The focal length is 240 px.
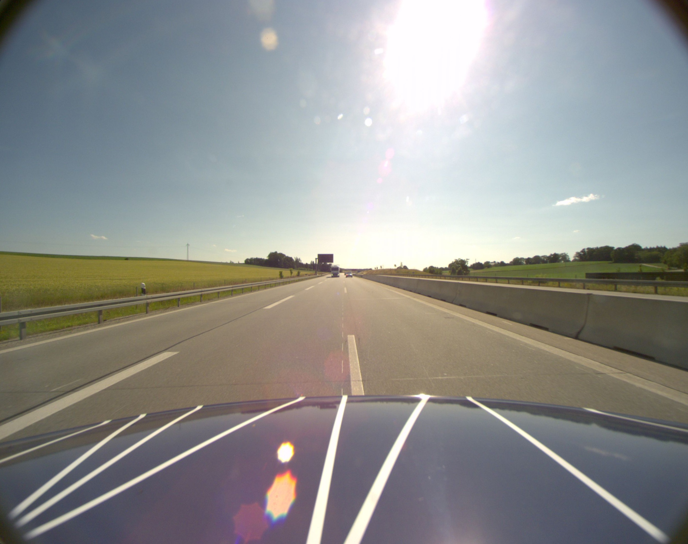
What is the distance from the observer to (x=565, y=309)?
570 cm

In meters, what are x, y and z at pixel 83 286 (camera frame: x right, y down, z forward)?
(-26.32, 1.17, 24.25)

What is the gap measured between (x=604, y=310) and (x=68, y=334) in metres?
14.0

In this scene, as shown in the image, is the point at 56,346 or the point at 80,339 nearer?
the point at 56,346

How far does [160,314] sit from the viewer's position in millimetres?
10852

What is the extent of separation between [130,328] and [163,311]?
414 centimetres

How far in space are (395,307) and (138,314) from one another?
12276mm

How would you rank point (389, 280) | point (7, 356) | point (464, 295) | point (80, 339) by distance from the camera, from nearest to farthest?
point (7, 356), point (80, 339), point (464, 295), point (389, 280)

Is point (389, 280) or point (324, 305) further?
point (389, 280)

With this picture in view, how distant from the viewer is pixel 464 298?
10426mm

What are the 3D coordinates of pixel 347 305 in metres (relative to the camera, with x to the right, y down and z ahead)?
(0.08, 1.51, 11.91)

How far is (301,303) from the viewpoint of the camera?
13.3m

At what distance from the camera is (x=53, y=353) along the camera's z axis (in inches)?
218

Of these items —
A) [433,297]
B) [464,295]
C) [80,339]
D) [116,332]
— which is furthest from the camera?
[433,297]

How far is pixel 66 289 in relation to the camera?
22042 millimetres

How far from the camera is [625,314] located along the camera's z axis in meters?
4.49

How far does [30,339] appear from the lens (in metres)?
7.25

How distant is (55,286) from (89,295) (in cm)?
264

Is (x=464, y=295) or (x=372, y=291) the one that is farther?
(x=372, y=291)

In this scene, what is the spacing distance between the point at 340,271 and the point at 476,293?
66.6 m

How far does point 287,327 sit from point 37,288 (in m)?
28.2

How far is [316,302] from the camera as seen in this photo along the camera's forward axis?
532 inches

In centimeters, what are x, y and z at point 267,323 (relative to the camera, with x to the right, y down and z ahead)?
(-263, 166, 816)
